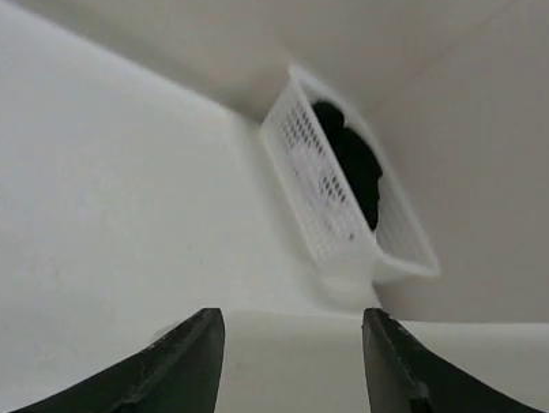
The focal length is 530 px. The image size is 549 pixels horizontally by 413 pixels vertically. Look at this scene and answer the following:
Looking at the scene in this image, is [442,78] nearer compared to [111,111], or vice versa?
[111,111]

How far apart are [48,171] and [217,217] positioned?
0.682 ft

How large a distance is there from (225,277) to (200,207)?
0.090m

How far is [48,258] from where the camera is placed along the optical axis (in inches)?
16.37

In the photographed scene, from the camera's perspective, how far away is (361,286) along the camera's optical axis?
824mm

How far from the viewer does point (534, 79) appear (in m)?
0.826

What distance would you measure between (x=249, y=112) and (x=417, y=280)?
39.2 cm

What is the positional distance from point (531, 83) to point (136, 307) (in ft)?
2.293

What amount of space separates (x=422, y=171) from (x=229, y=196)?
40.4 cm

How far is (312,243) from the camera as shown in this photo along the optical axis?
29.79 inches

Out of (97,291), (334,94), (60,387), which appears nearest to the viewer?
(60,387)

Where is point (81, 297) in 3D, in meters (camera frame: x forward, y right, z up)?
(0.416, -0.150, -0.071)

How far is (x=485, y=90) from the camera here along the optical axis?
0.872 metres

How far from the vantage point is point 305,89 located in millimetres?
847

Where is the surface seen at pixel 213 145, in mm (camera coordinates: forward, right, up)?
(719, -80, 79)

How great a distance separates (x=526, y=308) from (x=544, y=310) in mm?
25

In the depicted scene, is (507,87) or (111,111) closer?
(111,111)

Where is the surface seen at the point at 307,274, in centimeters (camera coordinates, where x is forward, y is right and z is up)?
(71.0, 4.5, -9.2)

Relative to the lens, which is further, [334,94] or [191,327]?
[334,94]

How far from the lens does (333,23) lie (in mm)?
777

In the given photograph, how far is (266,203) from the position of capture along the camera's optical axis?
737 millimetres

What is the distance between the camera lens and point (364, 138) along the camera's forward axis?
0.948 metres

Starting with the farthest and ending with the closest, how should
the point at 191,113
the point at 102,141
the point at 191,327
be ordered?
the point at 191,113 > the point at 102,141 > the point at 191,327
